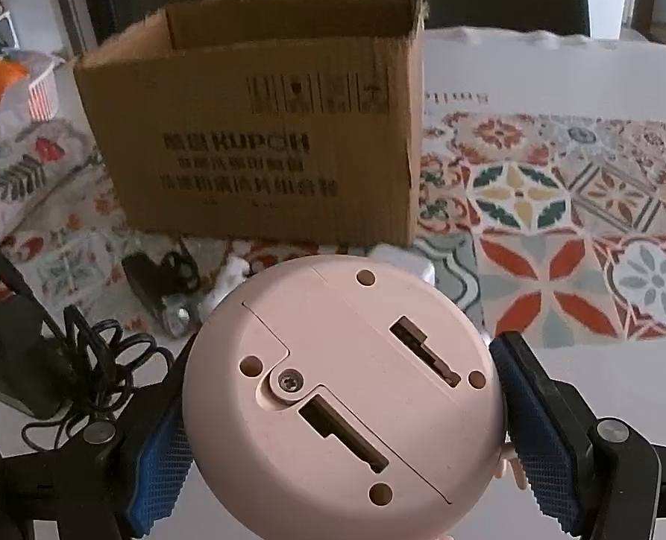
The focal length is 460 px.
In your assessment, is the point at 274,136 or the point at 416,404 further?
the point at 274,136

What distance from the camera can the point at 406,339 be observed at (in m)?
0.095

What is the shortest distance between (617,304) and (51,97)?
744 mm

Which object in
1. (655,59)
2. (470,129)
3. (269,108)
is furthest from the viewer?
(655,59)

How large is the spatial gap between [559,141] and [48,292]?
1.582ft

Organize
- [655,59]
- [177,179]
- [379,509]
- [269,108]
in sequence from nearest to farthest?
[379,509], [269,108], [177,179], [655,59]

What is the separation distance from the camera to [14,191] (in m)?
0.374

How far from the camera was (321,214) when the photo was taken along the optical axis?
299 millimetres

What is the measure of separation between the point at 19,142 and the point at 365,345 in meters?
0.476

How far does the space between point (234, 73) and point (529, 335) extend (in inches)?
9.07

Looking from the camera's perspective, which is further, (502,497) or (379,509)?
(502,497)

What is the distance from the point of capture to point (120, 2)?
1494 mm

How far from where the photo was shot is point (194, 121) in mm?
264

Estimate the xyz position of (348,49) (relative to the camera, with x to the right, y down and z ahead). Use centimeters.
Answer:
(0.7, -10.9, 21.0)

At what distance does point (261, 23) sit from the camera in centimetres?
33.8

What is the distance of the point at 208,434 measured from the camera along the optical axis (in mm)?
80

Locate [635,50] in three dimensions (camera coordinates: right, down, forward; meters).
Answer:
(0.495, -0.347, 0.567)

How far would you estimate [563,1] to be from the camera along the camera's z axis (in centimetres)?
69.3

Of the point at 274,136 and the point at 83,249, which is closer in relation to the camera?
the point at 274,136

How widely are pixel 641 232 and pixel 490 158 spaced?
0.496 ft

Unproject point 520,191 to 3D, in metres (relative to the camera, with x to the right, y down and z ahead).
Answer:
(0.154, -0.063, 0.351)

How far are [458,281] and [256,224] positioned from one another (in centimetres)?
14.4

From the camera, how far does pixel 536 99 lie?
45.8cm
